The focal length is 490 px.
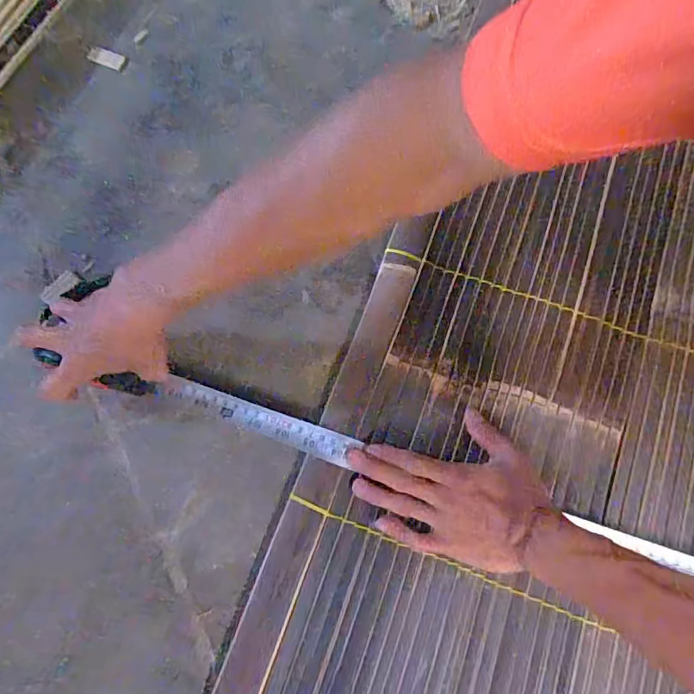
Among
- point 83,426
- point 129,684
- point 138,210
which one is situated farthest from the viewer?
point 138,210

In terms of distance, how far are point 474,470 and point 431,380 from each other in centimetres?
8.3

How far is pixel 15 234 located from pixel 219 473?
1.008 feet

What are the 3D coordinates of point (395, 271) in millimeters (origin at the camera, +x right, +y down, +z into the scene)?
(43, -66, 429)

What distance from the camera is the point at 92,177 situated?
48.9cm

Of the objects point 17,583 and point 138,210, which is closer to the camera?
point 17,583

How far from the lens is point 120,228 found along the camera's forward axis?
1.544 ft

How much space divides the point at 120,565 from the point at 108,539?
0.075 ft

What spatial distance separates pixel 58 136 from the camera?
19.70 inches

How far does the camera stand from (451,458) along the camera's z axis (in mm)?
395

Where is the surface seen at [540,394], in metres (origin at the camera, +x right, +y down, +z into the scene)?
(0.165, 0.041, 0.419)

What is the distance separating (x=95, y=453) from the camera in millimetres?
417

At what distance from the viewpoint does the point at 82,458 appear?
0.415m

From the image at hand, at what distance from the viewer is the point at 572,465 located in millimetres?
405

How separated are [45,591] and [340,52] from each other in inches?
22.32

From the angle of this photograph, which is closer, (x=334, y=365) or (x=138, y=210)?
(x=334, y=365)

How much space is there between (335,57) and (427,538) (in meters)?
0.477

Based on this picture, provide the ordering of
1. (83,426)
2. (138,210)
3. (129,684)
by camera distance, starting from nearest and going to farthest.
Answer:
(129,684), (83,426), (138,210)

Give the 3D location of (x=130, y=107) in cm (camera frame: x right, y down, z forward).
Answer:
(-22.8, -25.3, 51.6)

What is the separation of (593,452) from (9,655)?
1.612ft

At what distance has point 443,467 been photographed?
0.389m

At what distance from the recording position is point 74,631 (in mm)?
383
